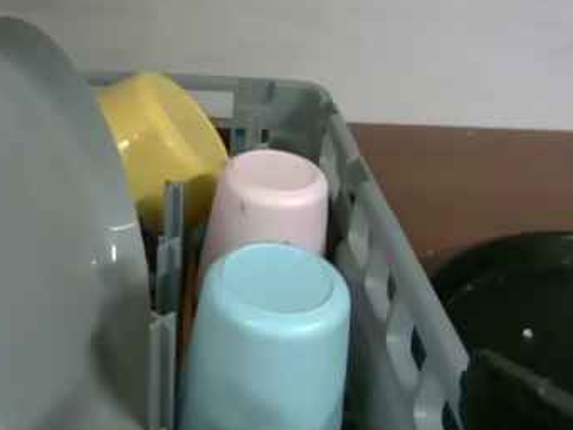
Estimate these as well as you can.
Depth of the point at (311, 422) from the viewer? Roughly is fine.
Approx. 0.22 metres.
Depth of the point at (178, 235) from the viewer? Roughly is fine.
Approx. 0.31 metres.
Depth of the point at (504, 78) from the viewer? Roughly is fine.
Approx. 0.65 metres.
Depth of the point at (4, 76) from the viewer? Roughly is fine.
Approx. 0.21 metres.
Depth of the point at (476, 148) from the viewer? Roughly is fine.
Approx. 0.63 metres.
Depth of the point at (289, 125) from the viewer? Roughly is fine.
Approx. 0.46 metres.
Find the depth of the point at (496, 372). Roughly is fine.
Approx. 0.09 metres.
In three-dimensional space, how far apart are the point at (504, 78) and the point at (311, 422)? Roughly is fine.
Approx. 0.54 metres.
